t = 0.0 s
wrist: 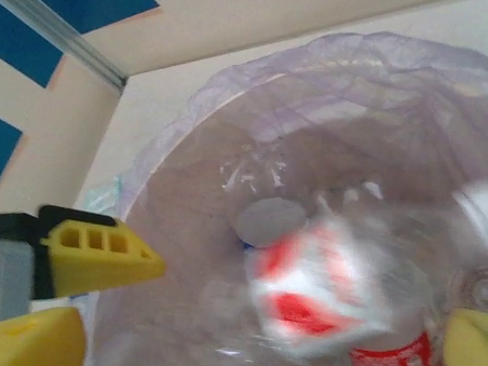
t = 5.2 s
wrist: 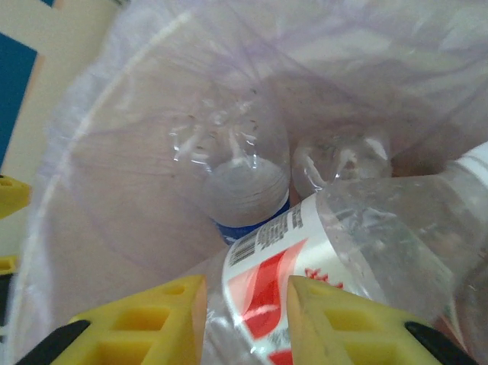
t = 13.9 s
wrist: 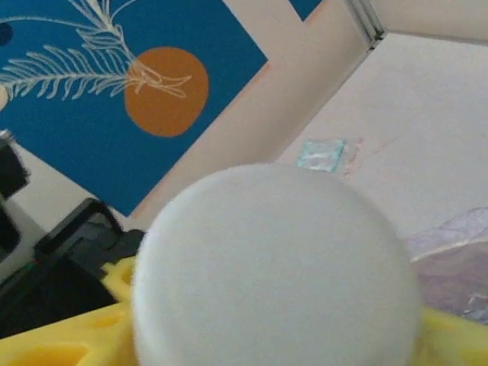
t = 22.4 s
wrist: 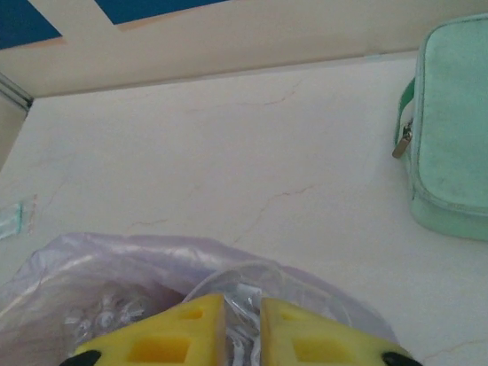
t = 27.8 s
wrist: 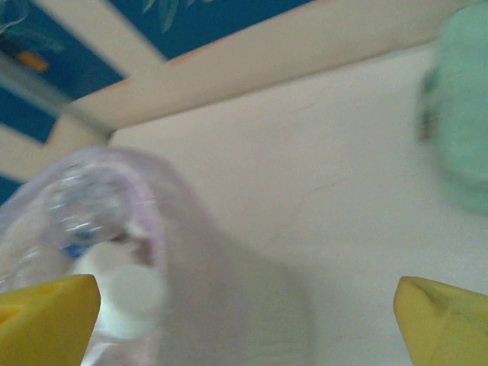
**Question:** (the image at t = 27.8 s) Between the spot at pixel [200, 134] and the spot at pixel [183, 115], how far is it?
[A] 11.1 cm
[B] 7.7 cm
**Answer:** [A]

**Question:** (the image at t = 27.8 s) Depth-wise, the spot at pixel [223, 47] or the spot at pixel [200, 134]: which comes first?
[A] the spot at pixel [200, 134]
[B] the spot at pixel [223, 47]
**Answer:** [B]

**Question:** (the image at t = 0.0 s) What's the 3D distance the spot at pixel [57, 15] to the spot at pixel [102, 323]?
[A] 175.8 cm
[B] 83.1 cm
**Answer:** [B]

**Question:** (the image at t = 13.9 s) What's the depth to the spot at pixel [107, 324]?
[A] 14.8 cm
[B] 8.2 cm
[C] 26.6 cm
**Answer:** [B]

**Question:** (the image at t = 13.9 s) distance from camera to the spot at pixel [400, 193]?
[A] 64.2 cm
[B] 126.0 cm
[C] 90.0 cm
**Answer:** [A]

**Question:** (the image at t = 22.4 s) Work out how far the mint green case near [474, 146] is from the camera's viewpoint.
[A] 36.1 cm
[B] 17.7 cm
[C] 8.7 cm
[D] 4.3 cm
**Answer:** [A]

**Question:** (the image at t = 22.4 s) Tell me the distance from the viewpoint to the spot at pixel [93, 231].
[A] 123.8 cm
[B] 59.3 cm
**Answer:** [B]

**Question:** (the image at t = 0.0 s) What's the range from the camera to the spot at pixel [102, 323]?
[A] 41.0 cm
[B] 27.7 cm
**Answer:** [B]

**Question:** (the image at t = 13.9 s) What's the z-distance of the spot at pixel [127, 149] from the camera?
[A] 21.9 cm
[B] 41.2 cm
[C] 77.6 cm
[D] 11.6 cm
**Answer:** [C]

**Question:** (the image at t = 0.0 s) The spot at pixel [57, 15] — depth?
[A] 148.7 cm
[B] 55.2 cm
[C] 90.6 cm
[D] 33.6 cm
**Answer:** [C]

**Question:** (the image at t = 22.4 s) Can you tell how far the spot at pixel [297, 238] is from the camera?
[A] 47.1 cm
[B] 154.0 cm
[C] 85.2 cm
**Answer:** [A]

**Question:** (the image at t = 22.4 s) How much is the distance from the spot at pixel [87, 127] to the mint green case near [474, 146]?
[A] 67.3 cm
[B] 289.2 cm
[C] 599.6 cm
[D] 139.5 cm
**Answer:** [A]

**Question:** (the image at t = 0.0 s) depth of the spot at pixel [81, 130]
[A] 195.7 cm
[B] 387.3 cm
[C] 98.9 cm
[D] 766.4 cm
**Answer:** [C]

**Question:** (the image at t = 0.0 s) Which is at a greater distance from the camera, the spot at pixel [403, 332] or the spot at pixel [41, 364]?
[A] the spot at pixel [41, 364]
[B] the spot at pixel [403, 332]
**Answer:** [B]

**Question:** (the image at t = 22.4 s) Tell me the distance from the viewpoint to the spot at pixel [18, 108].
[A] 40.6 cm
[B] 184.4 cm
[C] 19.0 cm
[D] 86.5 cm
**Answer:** [D]

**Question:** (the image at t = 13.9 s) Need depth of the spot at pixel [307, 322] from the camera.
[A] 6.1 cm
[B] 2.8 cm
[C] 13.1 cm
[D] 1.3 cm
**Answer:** [A]

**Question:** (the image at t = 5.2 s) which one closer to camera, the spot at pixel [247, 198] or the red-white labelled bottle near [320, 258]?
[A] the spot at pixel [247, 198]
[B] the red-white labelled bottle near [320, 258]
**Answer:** [B]

